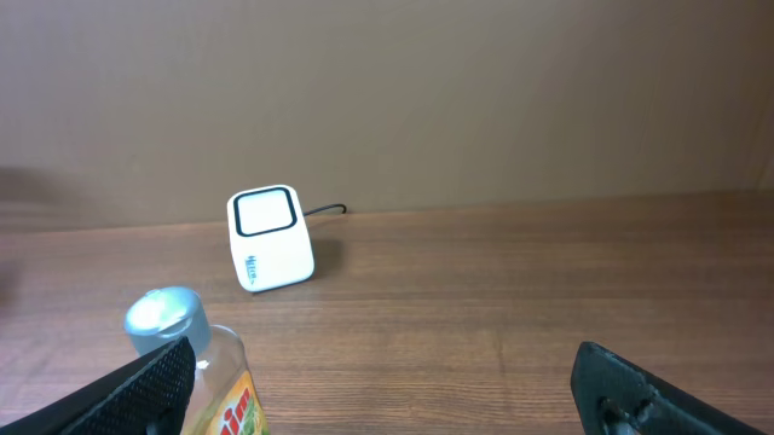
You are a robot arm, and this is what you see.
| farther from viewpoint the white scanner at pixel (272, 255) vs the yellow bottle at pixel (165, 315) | the white scanner |
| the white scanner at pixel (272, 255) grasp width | 8.7 cm |
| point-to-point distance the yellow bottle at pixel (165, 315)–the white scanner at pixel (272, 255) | 28.4 cm |
